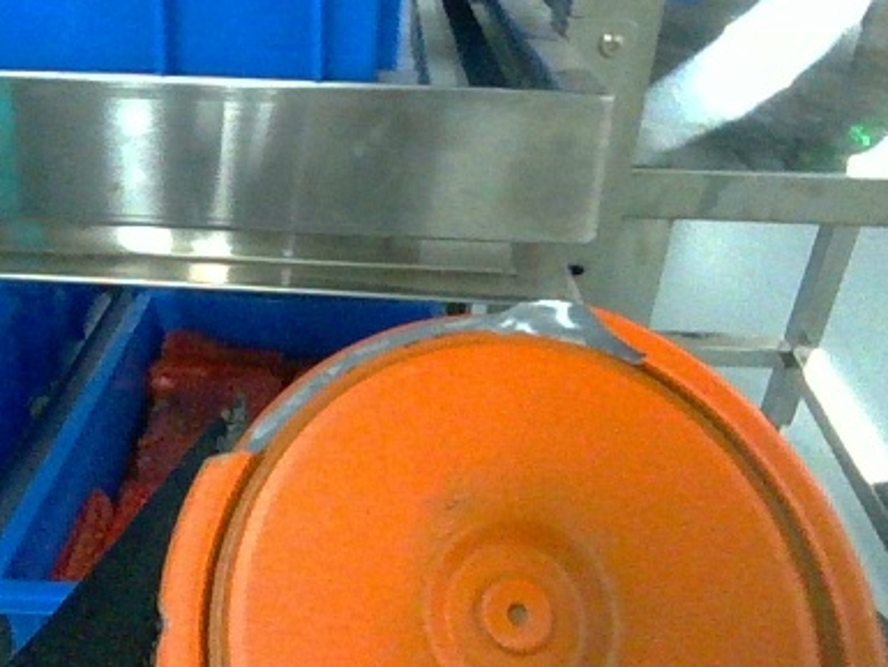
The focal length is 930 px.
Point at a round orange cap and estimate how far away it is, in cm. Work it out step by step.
Location: (527, 578)
Edges: (174, 531), (845, 531)
Size in pixels = 845 - 174 = 671 px
Physical size: about 4.9 cm
Distance = focal length * physical size / size in pixels = 930 * 4.9 / 671 = 6.8 cm
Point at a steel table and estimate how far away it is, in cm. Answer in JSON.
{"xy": [868, 118], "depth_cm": 72.3}
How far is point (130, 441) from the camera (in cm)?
96.4
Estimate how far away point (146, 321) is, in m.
1.04
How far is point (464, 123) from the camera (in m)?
0.39
